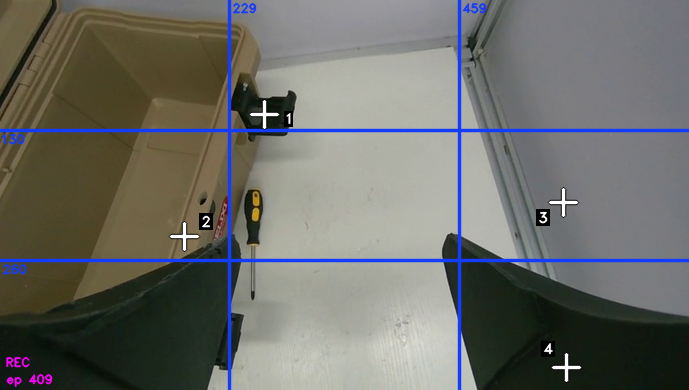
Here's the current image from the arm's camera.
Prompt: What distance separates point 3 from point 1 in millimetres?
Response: 420 mm.

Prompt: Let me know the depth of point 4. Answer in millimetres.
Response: 67 mm.

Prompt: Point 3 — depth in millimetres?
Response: 485 mm.

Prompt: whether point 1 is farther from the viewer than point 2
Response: Yes.

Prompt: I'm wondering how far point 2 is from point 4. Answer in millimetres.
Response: 335 mm.

